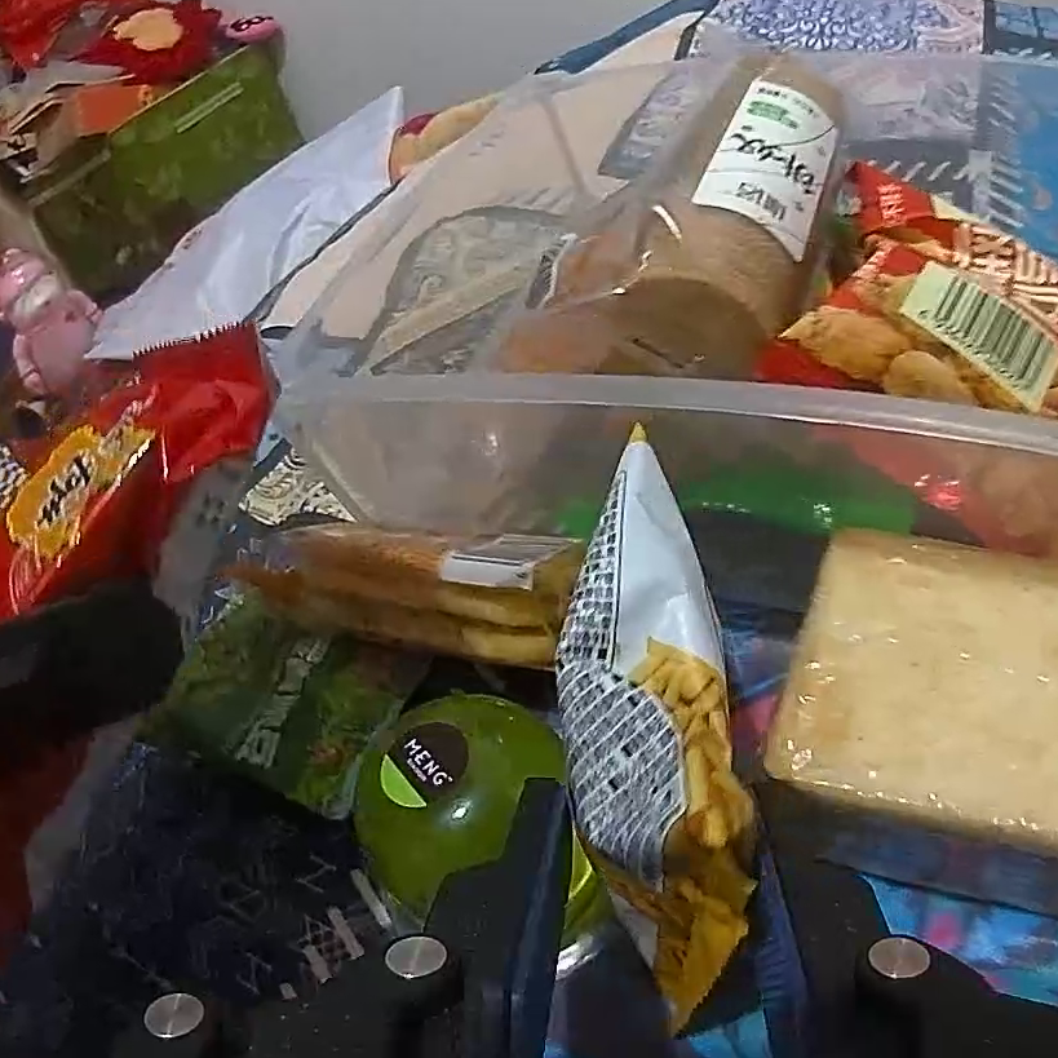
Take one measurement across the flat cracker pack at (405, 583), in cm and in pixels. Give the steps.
Physical size ≈ 2.5 cm
Edge pixels: (402, 646), (409, 531)
Apparent size = √((409 - 402)² + (646 - 531)²) = 115 px
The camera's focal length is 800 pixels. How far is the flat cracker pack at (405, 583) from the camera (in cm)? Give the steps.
Depth = focal length × physical size / apparent size = 800 × 2.5 / 115 = 17.4 cm
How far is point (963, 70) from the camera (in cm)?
17.9
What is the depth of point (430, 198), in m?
0.196
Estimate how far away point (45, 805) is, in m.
0.090
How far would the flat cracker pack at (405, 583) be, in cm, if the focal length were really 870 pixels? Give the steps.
Depth = focal length × physical size / apparent size = 870 × 2.5 / 115 = 18.9 cm
